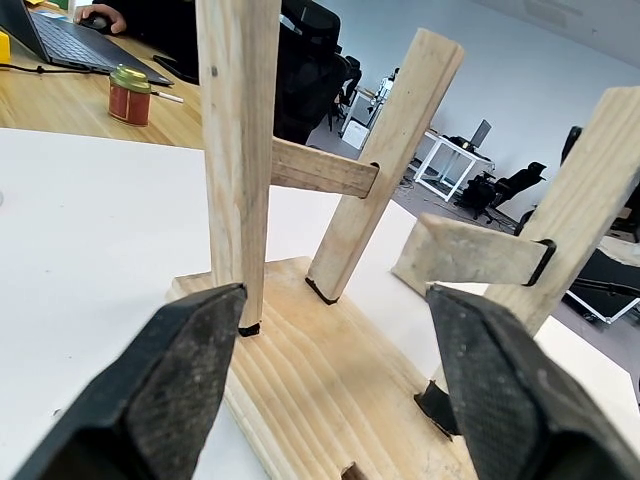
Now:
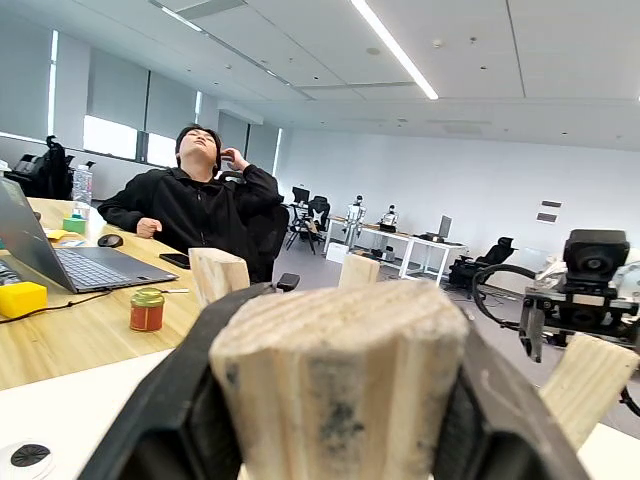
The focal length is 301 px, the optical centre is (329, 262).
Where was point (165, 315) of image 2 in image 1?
[152, 114]
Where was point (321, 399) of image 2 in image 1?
moved
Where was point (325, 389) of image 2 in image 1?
moved
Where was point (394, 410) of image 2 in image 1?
moved
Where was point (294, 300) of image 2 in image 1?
moved
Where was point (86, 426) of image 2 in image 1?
[40, 184]
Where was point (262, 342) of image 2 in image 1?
moved
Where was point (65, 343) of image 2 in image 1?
[29, 105]
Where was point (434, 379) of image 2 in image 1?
moved
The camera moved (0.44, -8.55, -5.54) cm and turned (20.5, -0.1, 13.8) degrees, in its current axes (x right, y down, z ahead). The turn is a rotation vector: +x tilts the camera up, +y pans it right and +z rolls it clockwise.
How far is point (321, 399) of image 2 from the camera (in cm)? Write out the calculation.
In image 1: it moved, so can't triangulate
Depth by eye ≈ 6.2 cm
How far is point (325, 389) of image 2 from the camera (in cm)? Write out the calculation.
In image 1: it moved, so can't triangulate
Depth by eye ≈ 6.1 cm
